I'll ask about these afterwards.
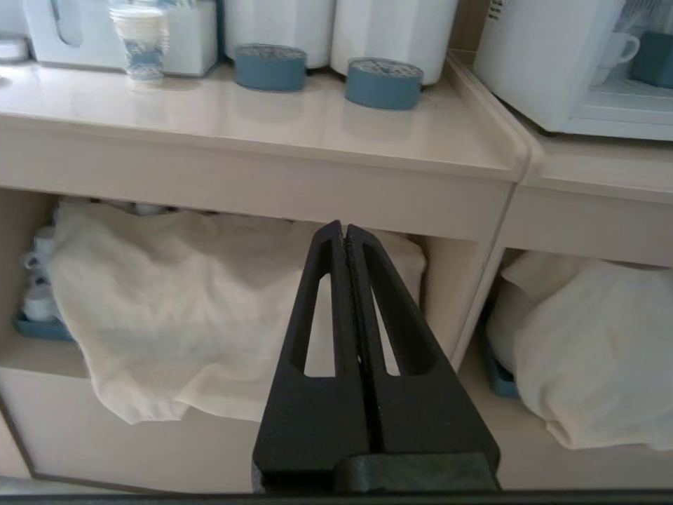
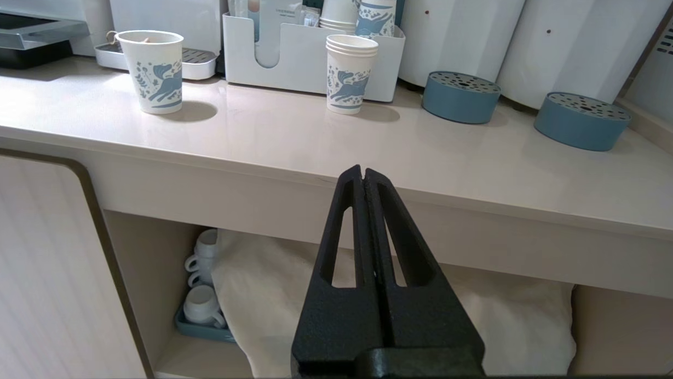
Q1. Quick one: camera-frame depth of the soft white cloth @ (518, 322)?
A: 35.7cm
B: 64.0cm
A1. B

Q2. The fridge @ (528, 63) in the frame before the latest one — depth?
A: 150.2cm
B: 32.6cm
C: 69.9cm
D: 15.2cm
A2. C

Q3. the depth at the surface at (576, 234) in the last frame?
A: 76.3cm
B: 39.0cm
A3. B

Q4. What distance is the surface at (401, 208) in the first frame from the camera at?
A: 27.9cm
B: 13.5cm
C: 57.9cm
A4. C

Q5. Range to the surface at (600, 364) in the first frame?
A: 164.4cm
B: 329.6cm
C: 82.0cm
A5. C

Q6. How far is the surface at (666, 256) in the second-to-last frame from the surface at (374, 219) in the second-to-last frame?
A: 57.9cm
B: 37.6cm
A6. B

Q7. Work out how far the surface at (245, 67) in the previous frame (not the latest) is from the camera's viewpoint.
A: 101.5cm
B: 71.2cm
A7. B

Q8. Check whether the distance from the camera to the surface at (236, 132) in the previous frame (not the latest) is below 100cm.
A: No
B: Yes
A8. B

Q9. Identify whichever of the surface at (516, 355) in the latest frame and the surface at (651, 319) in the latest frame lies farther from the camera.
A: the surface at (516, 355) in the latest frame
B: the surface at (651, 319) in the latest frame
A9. A

